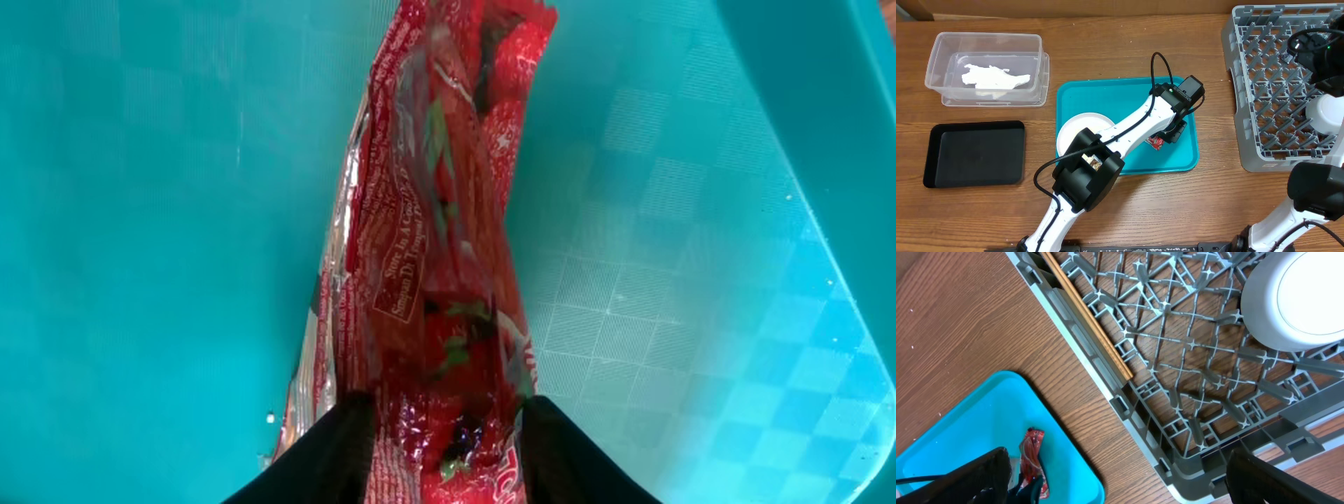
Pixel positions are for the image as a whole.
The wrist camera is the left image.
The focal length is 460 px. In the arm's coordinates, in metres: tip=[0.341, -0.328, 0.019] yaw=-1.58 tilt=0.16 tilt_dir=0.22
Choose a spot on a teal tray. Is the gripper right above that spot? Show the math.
Teal tray: pixel (141, 210)
Going straight down, the gripper lands at: (446, 414)
Offset right in the image: about -0.072 m
Offset up in the image: about 0.038 m
Image right, in the arm's axes = (cos(yaw), sin(yaw)) = (cos(-1.58), sin(-1.58)) = (-0.009, -1.000)
Image up, in the arm's axes = (-sin(yaw), cos(yaw)) = (1.000, -0.009)
Move = offset right * image right + offset up * image up = -0.072 * (-0.009, -1.000) + 0.038 * (1.000, -0.009) = (0.039, 0.072) m
Target = tip + move = (0.341, -0.328) + (0.039, 0.072) = (0.380, -0.256) m
Distance to move = sqrt(0.039^2 + 0.072^2) = 0.082 m
Lined up (within 0.02 m)? 0.082 >= 0.02, so no
